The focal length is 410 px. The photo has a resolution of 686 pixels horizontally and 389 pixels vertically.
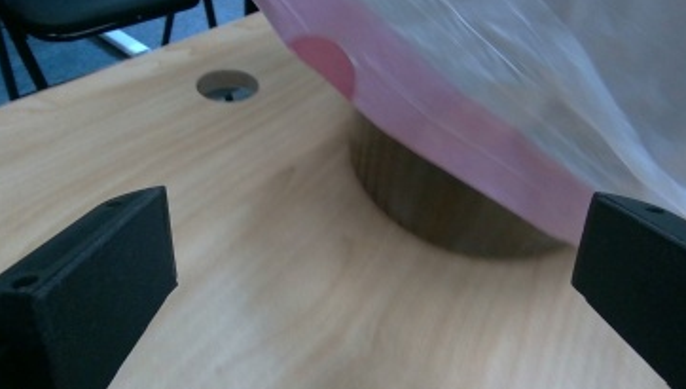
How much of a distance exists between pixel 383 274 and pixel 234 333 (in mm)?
82

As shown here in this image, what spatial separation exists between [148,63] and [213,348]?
0.260 meters

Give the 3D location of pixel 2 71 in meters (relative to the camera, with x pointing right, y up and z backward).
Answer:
(-0.758, 0.275, -0.893)

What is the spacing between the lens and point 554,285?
23.2 cm

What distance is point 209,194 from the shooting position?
0.246 m

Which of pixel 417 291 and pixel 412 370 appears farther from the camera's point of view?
pixel 417 291

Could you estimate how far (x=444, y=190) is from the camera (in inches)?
8.38

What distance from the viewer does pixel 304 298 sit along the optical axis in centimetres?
20.6

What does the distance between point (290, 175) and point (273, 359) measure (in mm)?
120

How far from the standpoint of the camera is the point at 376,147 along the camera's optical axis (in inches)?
9.32

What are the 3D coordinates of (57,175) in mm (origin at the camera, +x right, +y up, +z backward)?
(-171, 11, -241)

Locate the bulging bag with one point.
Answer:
[522, 84]

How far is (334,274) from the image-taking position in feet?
0.717

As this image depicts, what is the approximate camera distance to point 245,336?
0.188 m

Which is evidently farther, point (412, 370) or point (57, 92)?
point (57, 92)

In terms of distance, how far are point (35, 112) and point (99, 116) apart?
4.3cm

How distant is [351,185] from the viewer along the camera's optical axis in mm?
267

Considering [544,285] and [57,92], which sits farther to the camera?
[57,92]
